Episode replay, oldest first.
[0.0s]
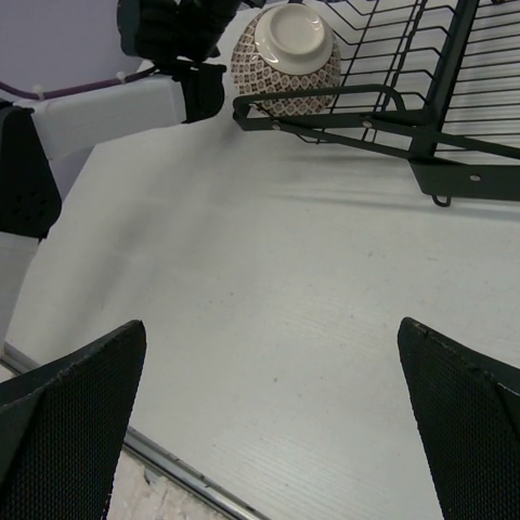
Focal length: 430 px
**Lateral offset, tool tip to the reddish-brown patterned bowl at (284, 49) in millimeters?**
8 to the right

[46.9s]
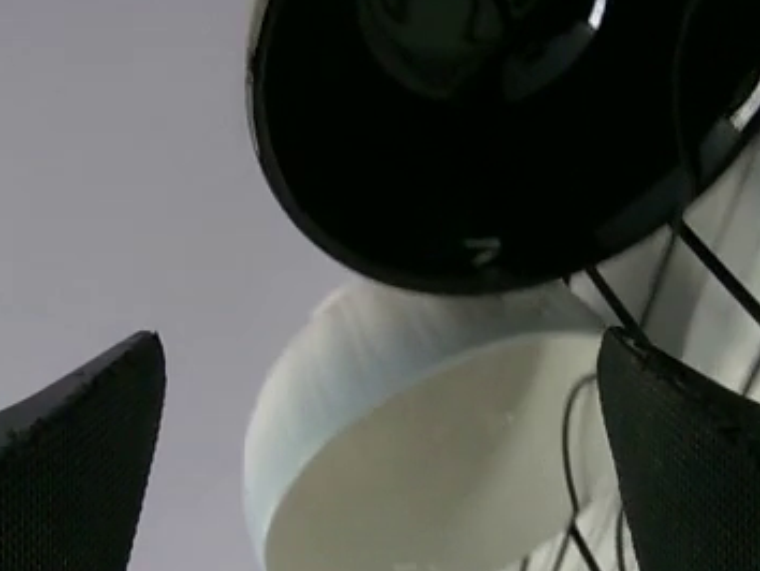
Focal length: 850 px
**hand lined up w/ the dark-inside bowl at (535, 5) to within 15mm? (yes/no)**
No.

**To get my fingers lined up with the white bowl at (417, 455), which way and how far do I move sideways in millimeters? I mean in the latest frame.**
9 to the right

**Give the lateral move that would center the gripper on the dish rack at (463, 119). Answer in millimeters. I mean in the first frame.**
199 to the right

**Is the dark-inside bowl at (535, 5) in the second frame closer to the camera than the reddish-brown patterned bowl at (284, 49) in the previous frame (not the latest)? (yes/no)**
Yes.

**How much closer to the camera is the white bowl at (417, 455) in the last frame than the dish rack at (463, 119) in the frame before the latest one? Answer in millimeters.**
206

